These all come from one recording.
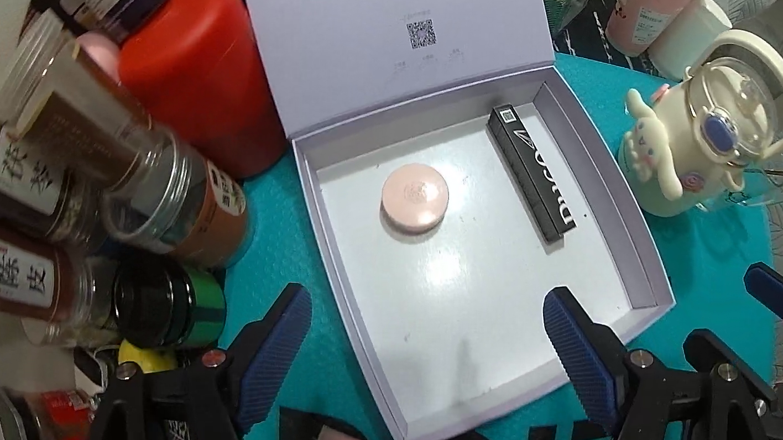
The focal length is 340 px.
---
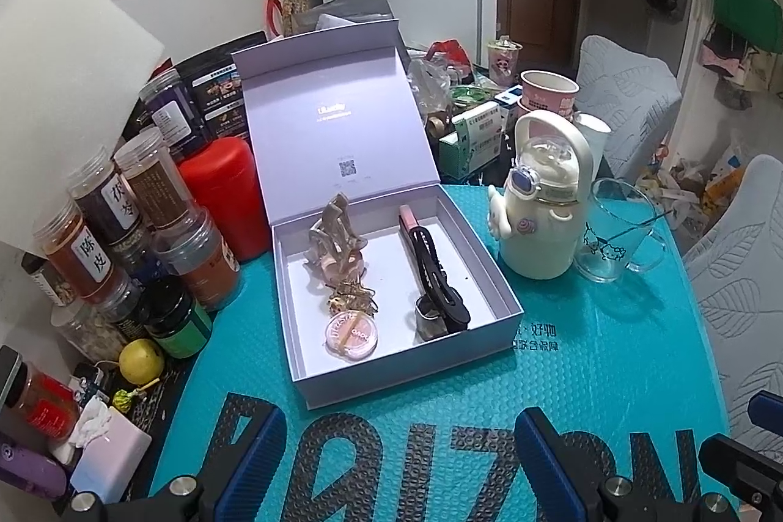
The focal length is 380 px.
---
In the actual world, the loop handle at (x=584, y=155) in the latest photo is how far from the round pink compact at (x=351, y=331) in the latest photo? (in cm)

Around 29.0 cm.

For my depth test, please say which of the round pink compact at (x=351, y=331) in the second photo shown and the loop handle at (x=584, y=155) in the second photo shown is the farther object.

The round pink compact is deeper.

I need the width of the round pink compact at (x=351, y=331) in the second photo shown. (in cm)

It measures about 5.7 cm.

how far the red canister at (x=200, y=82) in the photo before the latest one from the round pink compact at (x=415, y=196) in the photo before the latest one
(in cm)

~17.0 cm

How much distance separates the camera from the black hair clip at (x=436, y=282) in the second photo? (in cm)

About 35.9 cm.

